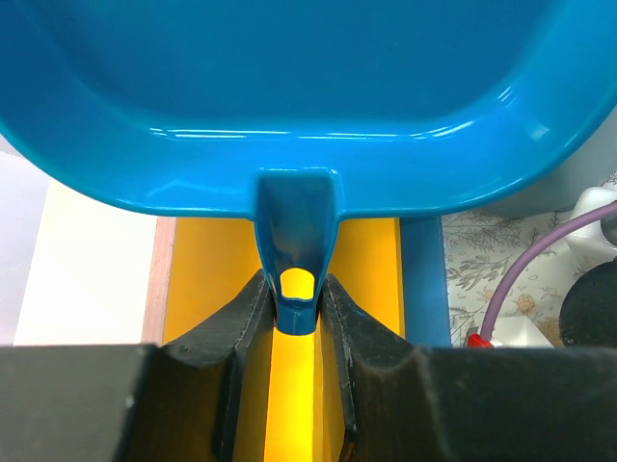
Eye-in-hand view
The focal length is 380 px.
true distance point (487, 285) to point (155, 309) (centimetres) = 40.5
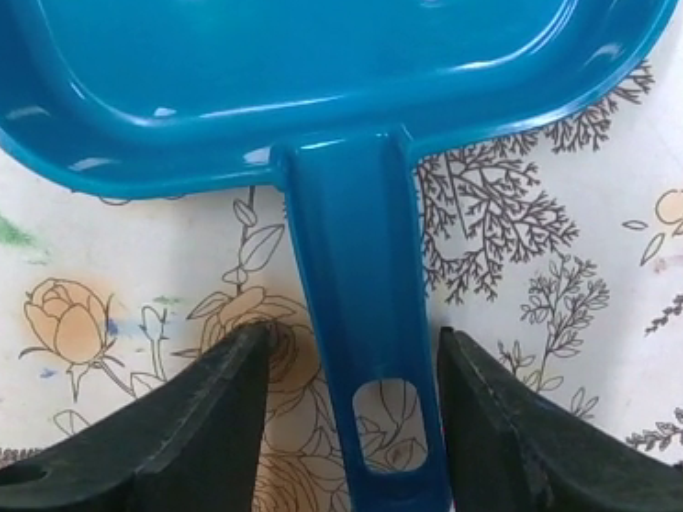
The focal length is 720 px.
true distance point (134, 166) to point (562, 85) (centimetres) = 7.6
